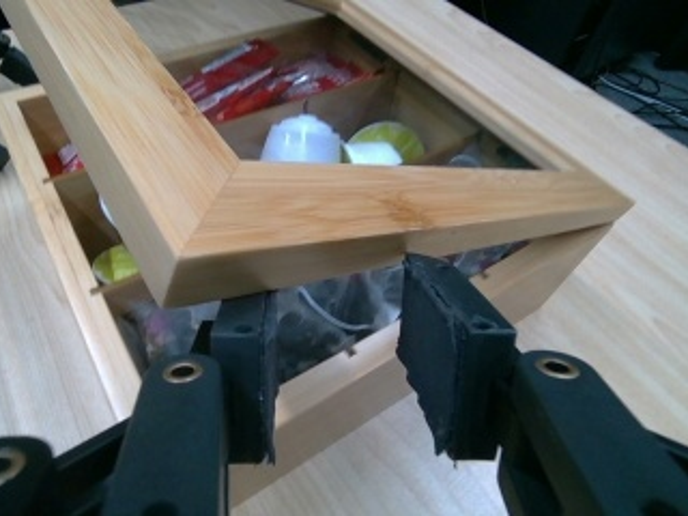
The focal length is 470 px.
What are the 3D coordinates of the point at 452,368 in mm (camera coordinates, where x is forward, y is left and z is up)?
(75, -17, -17)

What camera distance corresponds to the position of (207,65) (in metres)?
0.275

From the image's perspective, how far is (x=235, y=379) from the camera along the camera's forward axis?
0.072m

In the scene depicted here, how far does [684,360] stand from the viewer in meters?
0.281

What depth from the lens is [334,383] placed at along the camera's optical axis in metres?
0.160

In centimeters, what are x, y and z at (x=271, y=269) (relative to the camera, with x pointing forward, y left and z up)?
(8.7, 1.4, -0.2)

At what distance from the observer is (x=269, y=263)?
8.6 centimetres

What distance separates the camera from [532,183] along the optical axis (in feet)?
0.644

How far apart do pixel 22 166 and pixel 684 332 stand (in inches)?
14.57

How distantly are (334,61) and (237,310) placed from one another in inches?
11.07

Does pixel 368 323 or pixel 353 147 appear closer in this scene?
pixel 368 323

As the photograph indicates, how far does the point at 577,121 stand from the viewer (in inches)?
16.50

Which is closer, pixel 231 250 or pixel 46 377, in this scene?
pixel 231 250

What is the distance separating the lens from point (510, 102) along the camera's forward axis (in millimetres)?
426

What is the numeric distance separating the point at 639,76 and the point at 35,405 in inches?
84.53

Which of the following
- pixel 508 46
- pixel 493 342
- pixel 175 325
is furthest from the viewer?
pixel 508 46
